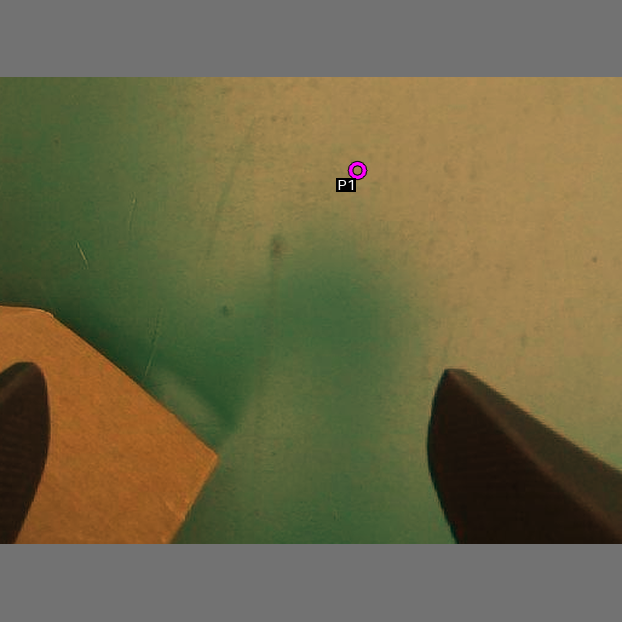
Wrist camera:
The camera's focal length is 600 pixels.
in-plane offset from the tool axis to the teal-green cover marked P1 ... 54 mm right and 12 mm up
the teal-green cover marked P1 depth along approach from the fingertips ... 162 mm
